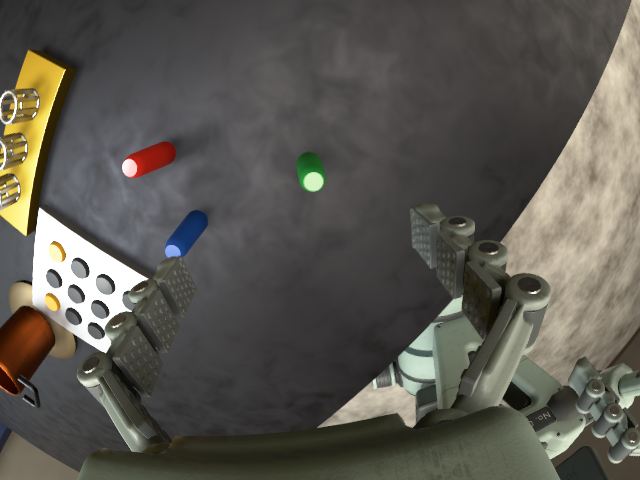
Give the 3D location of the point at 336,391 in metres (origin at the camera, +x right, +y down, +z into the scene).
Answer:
(0.032, 0.297, 0.546)

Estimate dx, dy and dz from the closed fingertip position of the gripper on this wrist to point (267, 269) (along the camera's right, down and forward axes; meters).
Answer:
(-0.062, 0.036, 0.272)

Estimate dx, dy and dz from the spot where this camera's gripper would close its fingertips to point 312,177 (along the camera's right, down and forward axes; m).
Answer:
(0.005, -0.063, 0.129)

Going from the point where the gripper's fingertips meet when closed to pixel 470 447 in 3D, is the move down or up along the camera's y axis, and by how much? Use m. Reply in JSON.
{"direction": "down", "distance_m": 0.023}

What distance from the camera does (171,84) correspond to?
12.12 inches

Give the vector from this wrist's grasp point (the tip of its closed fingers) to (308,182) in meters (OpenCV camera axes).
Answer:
(0.001, -0.059, 0.131)

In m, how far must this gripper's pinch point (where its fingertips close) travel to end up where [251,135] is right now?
0.246

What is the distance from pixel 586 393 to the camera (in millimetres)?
129

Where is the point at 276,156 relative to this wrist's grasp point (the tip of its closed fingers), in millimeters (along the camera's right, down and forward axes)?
(-41, -107, 210)

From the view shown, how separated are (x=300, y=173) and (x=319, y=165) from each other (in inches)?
0.88

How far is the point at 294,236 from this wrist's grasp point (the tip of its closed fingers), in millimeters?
256

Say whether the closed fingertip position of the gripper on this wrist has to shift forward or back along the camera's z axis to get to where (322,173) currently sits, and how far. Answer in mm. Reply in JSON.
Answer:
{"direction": "forward", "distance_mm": 133}

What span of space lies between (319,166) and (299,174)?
0.069 ft

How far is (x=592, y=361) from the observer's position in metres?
2.233

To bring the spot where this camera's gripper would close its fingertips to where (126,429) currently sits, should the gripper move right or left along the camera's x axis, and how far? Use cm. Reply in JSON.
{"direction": "left", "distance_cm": 4.2}

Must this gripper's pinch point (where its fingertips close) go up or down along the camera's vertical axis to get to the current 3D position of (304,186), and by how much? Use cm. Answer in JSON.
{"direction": "up", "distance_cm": 5.5}

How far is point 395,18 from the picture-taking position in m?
0.296

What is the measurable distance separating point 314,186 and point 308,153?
0.084 m

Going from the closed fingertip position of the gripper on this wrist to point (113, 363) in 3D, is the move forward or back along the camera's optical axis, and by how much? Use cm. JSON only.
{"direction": "back", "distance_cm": 6.5}

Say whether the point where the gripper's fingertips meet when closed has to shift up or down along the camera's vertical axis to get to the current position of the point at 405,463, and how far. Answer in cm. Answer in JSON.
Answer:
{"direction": "down", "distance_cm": 2.5}
